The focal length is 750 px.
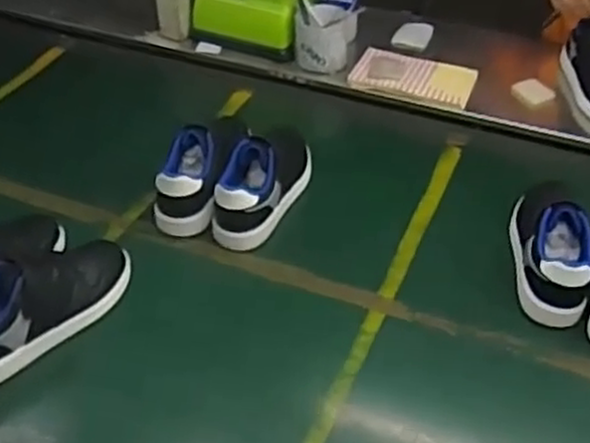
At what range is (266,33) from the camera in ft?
3.95

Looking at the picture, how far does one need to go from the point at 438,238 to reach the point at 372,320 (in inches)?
10.84

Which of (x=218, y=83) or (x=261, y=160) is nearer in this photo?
(x=261, y=160)

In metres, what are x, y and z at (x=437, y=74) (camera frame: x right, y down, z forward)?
(0.222, -0.230, 1.167)

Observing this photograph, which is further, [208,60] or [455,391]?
[208,60]

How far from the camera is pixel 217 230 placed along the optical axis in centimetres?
92.9

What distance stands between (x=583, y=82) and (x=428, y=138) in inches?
9.61

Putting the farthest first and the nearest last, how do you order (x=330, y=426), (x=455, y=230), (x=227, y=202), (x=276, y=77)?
(x=276, y=77) > (x=455, y=230) > (x=227, y=202) > (x=330, y=426)

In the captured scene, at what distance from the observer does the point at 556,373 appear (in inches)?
30.40

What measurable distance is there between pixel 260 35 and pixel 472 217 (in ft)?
1.48

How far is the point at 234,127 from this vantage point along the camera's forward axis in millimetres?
1086

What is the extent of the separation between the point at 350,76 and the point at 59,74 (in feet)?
1.62

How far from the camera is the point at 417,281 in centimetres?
106.7

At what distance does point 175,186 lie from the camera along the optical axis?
0.90 meters

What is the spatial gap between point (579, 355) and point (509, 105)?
59.7cm

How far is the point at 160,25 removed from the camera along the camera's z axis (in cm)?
125.2

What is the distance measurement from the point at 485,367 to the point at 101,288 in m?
0.43

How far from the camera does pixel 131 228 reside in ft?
3.09

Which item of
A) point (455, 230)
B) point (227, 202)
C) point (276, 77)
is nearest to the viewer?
point (227, 202)

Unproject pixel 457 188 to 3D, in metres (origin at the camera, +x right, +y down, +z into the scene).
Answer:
(0.234, -0.047, 1.073)

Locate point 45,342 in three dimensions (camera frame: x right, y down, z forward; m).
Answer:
(-0.264, 0.128, 0.794)

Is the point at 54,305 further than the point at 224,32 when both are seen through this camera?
No

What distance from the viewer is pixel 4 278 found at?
767 mm
